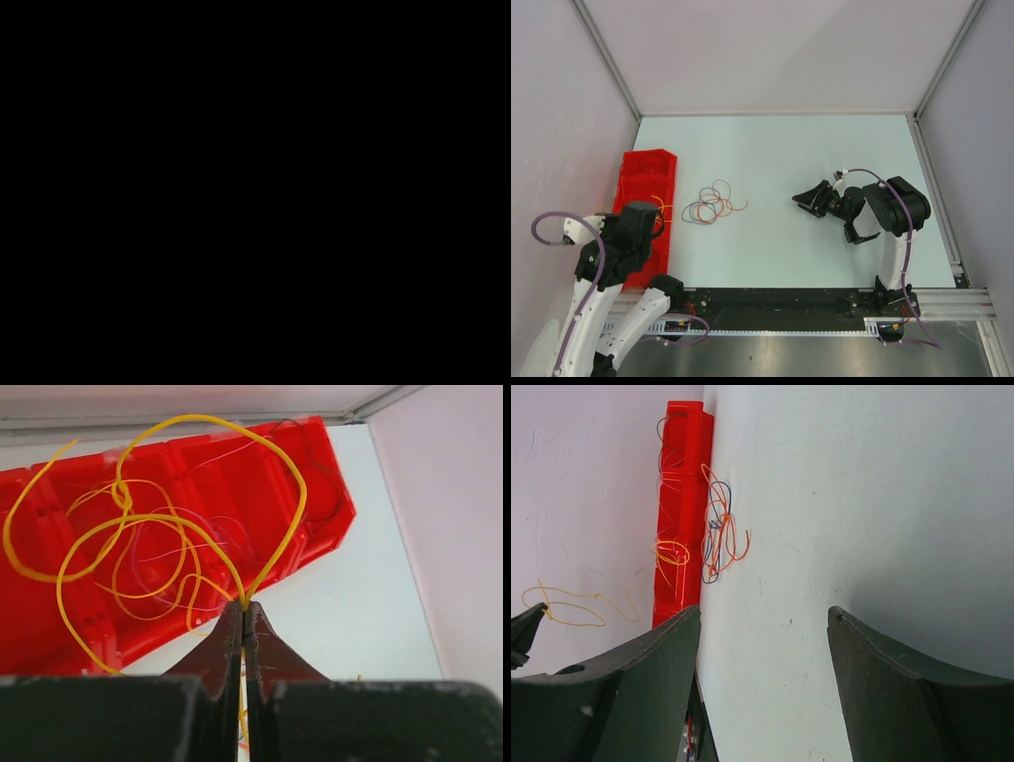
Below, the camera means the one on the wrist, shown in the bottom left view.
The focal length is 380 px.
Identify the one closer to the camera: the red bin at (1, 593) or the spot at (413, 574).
The red bin at (1, 593), by the look of it.
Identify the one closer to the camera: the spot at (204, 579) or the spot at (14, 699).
The spot at (14, 699), by the look of it.
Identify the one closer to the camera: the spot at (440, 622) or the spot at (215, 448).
The spot at (215, 448), by the look of it.
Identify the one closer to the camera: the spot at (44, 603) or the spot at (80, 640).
The spot at (80, 640), by the look of it.
